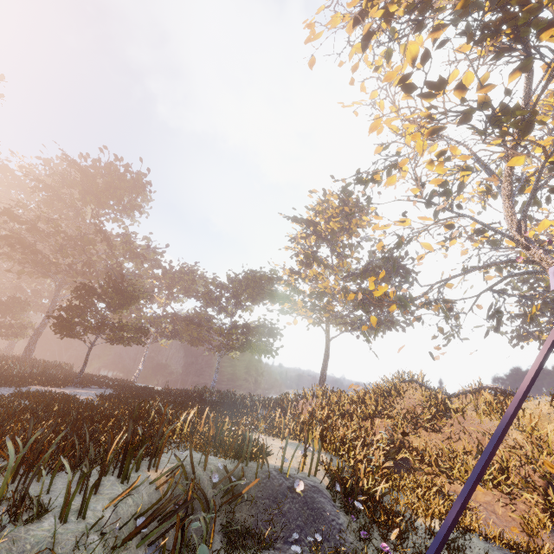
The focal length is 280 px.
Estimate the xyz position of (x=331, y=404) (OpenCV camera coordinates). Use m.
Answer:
(4.11, 9.71, 21.06)

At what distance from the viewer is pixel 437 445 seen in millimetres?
14180

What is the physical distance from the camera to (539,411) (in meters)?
13.3

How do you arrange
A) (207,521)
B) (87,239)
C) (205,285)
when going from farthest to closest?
1. (205,285)
2. (87,239)
3. (207,521)

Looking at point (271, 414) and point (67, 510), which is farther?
point (271, 414)

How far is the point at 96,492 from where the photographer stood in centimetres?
528

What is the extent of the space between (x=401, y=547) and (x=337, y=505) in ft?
5.59

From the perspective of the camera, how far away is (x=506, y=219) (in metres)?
18.0

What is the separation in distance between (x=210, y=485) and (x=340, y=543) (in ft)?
11.3

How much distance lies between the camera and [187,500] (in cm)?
599

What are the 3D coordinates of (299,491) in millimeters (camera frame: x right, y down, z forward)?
(630, 5885, 7609)

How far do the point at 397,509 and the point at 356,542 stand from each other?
85.7 inches

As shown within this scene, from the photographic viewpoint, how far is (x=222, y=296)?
131ft

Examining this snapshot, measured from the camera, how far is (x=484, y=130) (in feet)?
46.8

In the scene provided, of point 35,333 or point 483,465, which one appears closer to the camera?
point 483,465

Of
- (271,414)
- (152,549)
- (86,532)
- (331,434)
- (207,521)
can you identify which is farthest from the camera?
(271,414)

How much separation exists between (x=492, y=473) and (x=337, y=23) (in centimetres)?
2270

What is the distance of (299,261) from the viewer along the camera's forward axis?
46.3 metres

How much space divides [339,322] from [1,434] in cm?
4575

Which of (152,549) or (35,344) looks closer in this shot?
(152,549)

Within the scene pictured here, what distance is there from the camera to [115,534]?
489cm

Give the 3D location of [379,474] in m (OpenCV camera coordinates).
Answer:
(4.09, 7.89, 11.05)

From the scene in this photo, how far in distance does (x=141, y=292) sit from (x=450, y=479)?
79.2 ft
